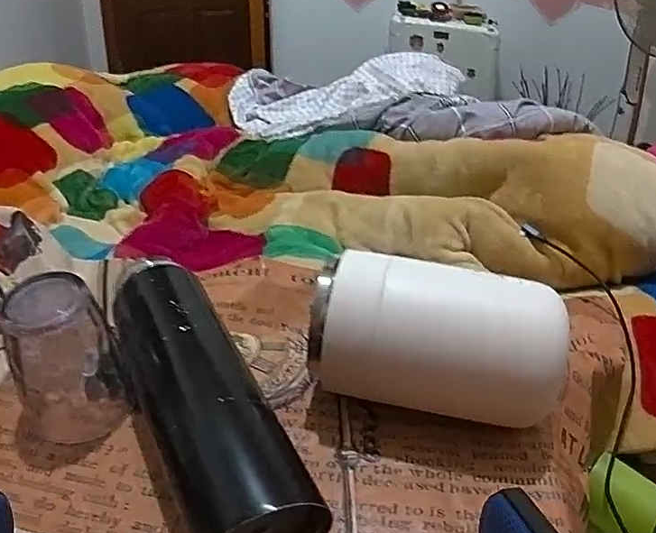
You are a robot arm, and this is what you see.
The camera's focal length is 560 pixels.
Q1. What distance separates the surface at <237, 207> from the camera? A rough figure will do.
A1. Approx. 73 centimeters

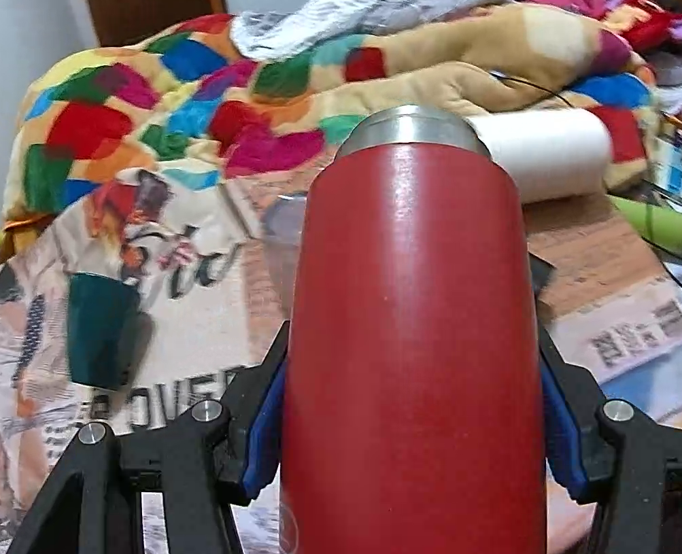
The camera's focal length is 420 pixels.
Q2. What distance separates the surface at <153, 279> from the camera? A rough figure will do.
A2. Approx. 39 centimeters

